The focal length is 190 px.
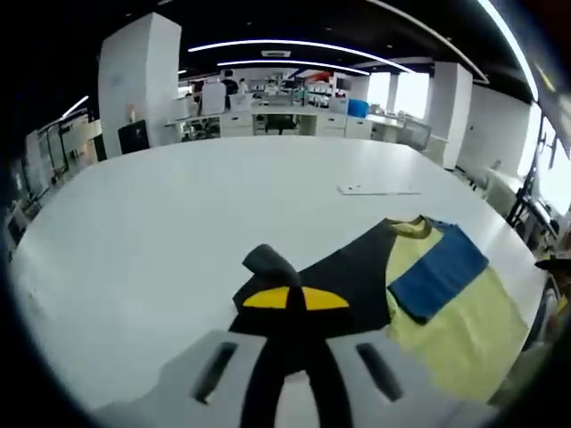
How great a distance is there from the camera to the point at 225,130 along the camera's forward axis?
2.003 metres

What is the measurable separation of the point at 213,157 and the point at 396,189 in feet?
2.128

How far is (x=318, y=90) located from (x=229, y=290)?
6609 mm

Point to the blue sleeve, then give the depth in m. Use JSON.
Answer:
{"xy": [438, 278], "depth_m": 0.238}

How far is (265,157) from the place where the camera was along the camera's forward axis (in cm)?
65.7

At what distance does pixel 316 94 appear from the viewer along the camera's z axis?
5.355 metres

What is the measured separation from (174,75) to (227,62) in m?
4.343

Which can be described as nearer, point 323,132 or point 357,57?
point 323,132

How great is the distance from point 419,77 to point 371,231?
6.554m

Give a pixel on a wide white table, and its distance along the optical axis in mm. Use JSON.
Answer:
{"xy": [179, 204], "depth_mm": 395}

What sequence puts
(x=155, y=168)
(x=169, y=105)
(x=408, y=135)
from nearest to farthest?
(x=155, y=168)
(x=169, y=105)
(x=408, y=135)

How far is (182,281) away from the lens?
0.765 feet

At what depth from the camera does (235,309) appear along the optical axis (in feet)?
0.692

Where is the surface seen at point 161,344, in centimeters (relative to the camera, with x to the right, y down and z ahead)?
(-16.5, 16.9, 14.6)

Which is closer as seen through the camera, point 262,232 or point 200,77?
point 262,232

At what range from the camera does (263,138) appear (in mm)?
880

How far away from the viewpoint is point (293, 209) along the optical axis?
0.398m

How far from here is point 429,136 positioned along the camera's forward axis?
2.037m

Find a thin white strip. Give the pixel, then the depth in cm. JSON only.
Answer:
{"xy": [376, 189], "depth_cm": 49.7}

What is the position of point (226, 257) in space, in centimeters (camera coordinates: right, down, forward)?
(-10.7, 7.5, 28.2)
